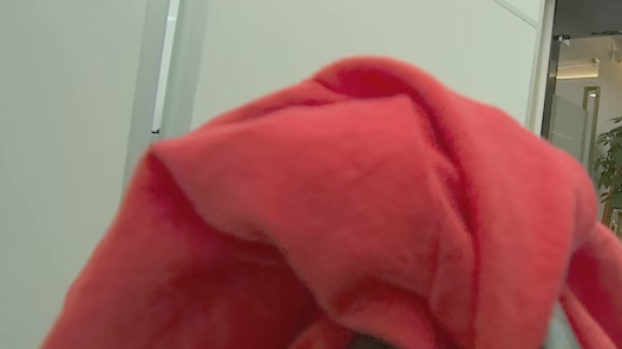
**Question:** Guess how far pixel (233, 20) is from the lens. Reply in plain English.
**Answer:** The distance between the camera and pixel (233, 20) comes out to 0.95 m.

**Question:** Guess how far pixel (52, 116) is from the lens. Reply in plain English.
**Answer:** The distance between the camera and pixel (52, 116) comes out to 0.79 m.

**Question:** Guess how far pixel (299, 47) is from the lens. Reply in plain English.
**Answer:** The distance between the camera and pixel (299, 47) comes out to 1.04 m.

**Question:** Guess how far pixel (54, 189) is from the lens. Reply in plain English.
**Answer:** The distance between the camera and pixel (54, 189) comes out to 0.80 m.

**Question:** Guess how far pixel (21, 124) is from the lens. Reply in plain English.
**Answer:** The distance between the camera and pixel (21, 124) comes out to 0.77 m.

